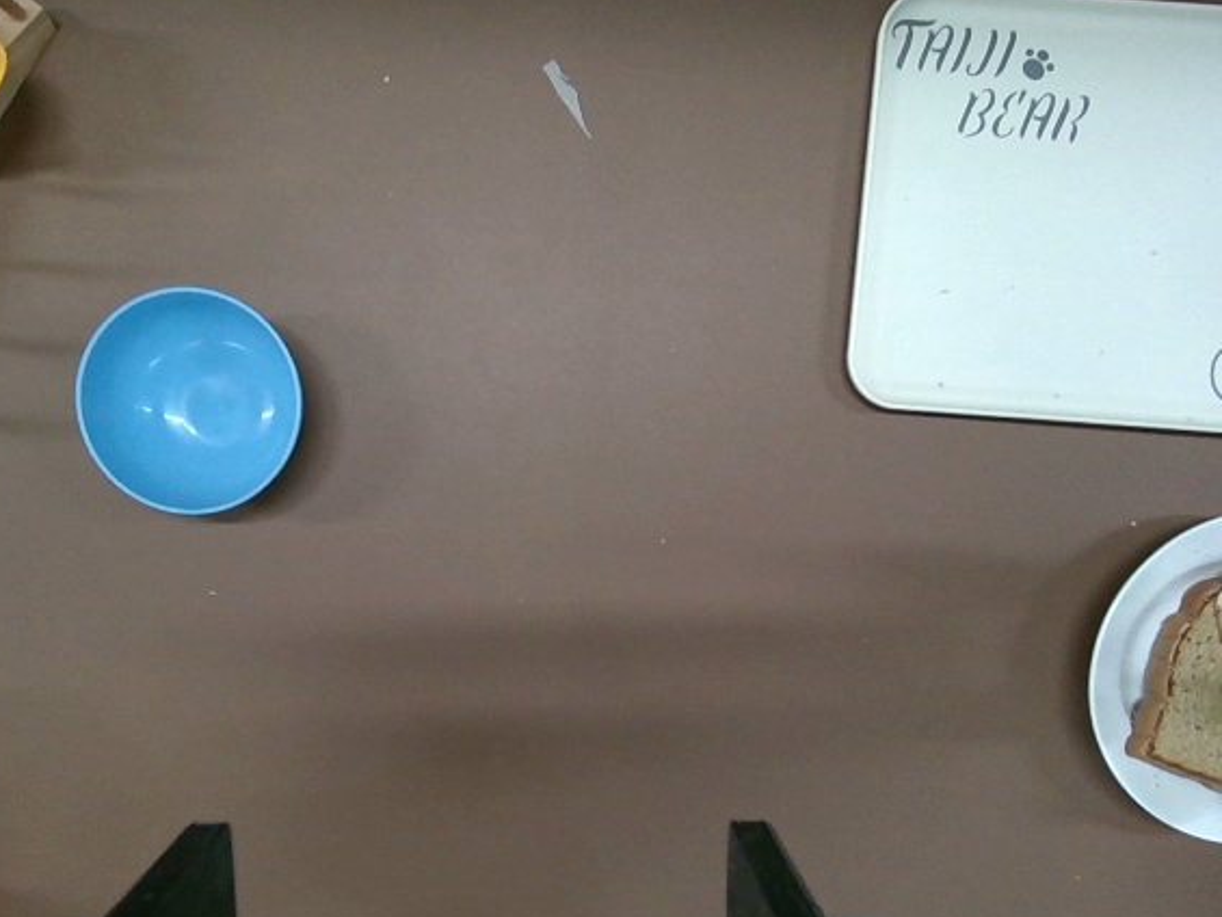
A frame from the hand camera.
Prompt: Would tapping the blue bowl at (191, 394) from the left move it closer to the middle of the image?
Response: yes

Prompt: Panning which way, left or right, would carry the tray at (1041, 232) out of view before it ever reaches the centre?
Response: left

